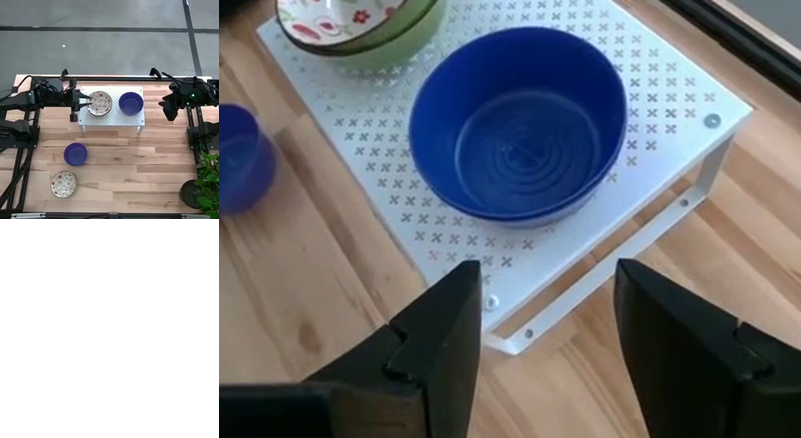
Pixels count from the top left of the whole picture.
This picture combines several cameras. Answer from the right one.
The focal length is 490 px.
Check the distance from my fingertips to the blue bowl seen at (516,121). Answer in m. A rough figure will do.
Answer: about 0.21 metres
